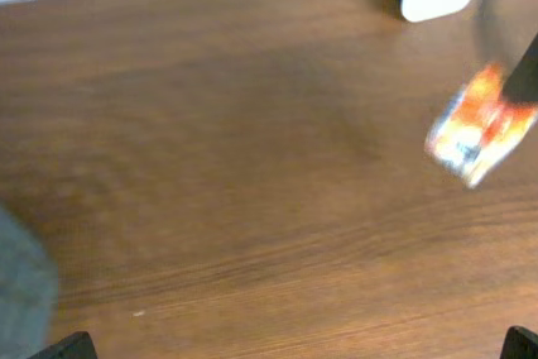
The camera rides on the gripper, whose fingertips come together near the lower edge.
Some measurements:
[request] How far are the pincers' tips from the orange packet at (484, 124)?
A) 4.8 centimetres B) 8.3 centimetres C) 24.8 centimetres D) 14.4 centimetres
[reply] C) 24.8 centimetres
